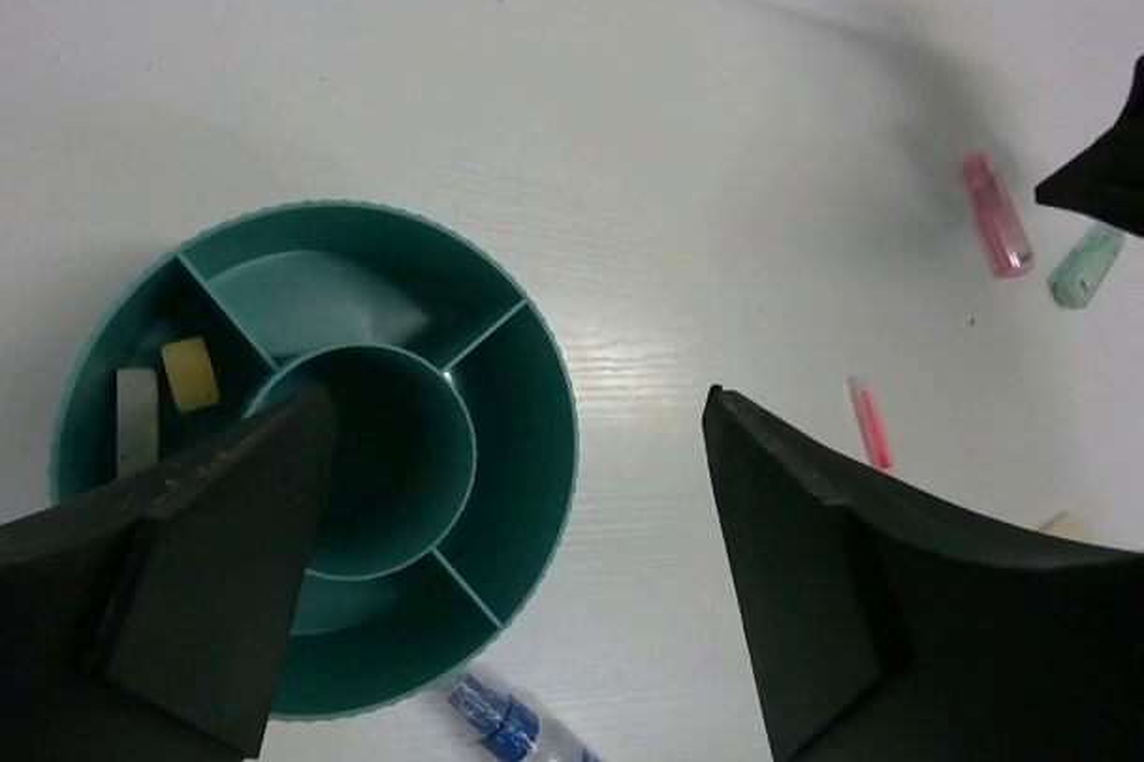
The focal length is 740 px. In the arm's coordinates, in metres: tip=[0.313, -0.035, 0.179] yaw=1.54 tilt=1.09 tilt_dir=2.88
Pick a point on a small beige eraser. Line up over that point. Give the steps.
Small beige eraser: at (189, 364)
Going straight down, the gripper lands at: (403, 419)
Error right in the image ≈ -0.065 m
Error up in the image ≈ 0.017 m
Image right, in the arm's axes = (cos(yaw), sin(yaw)) = (cos(1.54), sin(1.54)) = (0.031, 1.000)
Image up, in the arm's axes = (-sin(yaw), cos(yaw)) = (-1.000, 0.031)
Move = error right × image right + error up × image up = -0.065 × (0.031, 1.000) + 0.017 × (-1.000, 0.031) = (-0.019, -0.064) m
Target = tip + move = (0.313, -0.035) + (-0.019, -0.064) = (0.294, -0.099) m
Distance to move = √((-0.019)² + (-0.064)²) = 0.067 m
Lined up before moving (within 0.02 m)? 0.067 ≥ 0.02, so no
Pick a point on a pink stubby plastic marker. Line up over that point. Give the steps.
Pink stubby plastic marker: at (1007, 247)
Going straight down, the gripper lands at: (403, 419)
Error right in the image ≈ 0.405 m
Error up in the image ≈ 0.111 m
Image right, in the arm's axes = (cos(yaw), sin(yaw)) = (cos(1.54), sin(1.54)) = (0.031, 1.000)
Image up, in the arm's axes = (-sin(yaw), cos(yaw)) = (-1.000, 0.031)
Move = error right × image right + error up × image up = 0.405 × (0.031, 1.000) + 0.111 × (-1.000, 0.031) = (-0.098, 0.408) m
Target = tip + move = (0.313, -0.035) + (-0.098, 0.408) = (0.215, 0.373) m
Distance to move = √((-0.098)² + 0.408²) = 0.420 m
Lined up before moving (within 0.02 m)? 0.420 ≥ 0.02, so no
